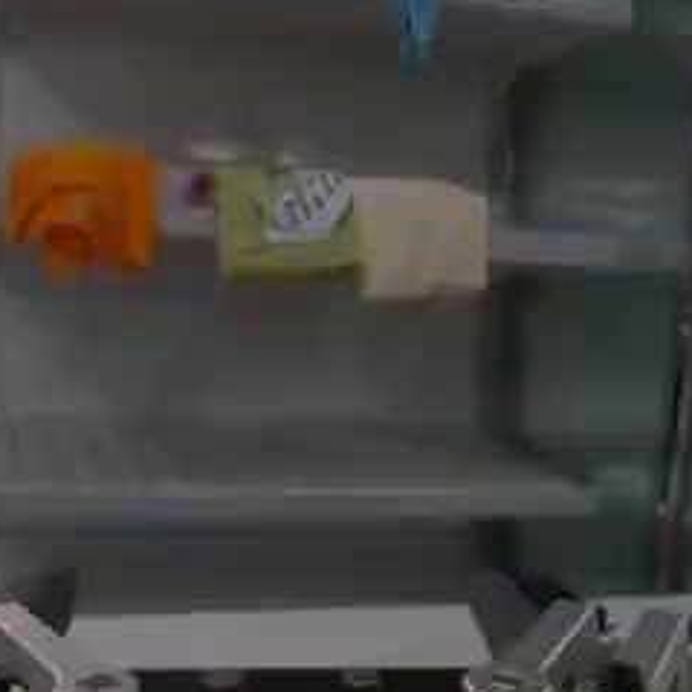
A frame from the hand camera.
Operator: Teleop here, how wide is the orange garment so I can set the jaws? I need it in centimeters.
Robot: 17.2 centimeters
